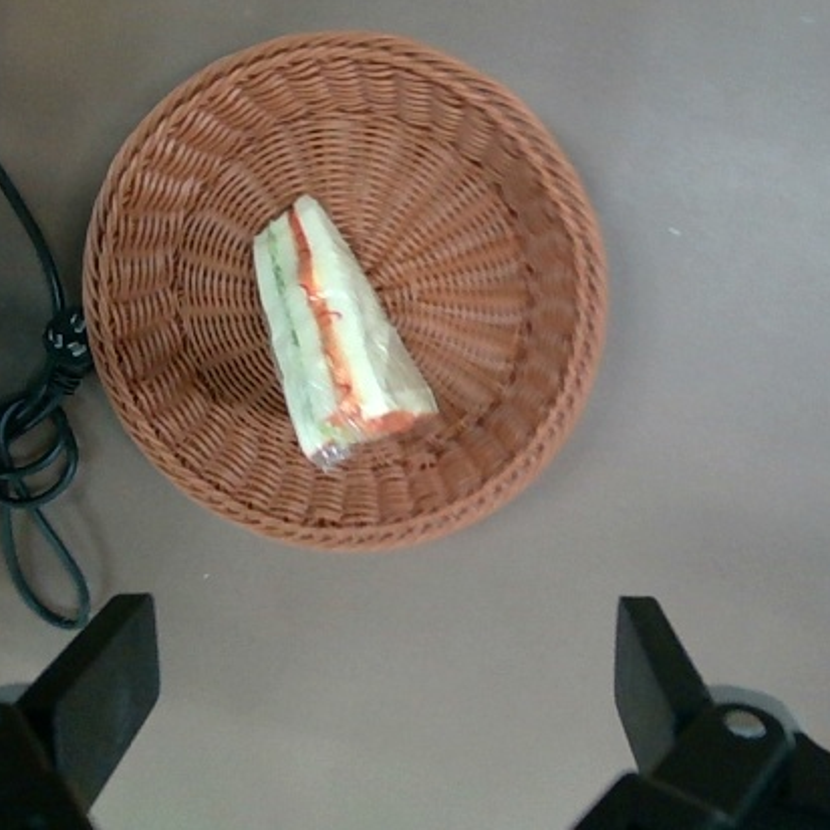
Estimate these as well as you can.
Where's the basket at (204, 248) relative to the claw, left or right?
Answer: left
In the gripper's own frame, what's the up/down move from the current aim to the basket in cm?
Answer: up 6.5
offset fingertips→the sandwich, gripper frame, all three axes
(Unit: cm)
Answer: left 4.6, up 2.4 and forward 24.1
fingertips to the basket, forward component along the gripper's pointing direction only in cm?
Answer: 32.4
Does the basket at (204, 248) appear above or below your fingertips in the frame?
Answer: above
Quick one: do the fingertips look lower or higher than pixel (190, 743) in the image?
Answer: higher
